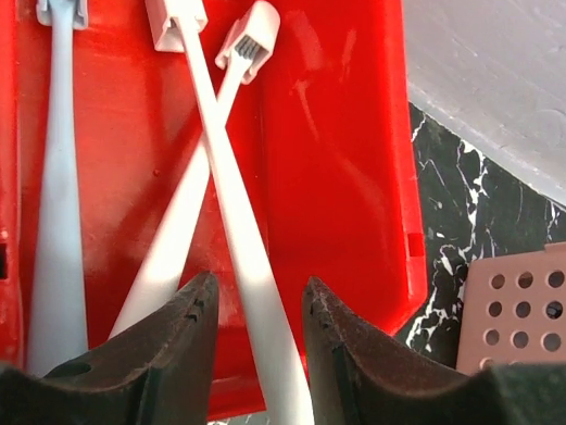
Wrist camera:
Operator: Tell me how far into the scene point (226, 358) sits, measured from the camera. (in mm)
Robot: 179 millimeters or so.
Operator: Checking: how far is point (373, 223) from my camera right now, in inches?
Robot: Estimated at 5.9 inches.
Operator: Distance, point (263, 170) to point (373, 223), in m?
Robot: 0.069 meters
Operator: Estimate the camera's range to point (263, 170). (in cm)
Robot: The camera is 20.4 centimeters from point (263, 170).
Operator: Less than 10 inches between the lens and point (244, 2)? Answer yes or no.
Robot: Yes
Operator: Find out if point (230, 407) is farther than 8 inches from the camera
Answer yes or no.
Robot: No
